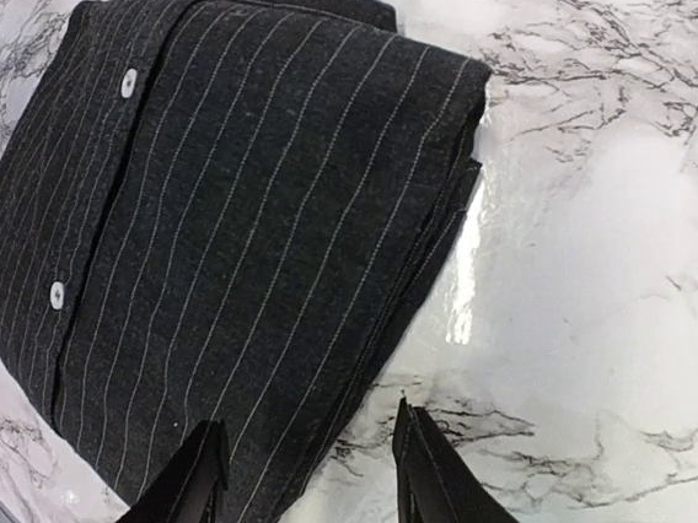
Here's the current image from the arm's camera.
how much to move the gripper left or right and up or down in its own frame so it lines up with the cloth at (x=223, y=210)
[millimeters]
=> 23 mm to the left; 36 mm up
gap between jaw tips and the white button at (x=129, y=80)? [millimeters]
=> 135 mm
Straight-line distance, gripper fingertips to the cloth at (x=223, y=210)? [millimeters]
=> 69 mm
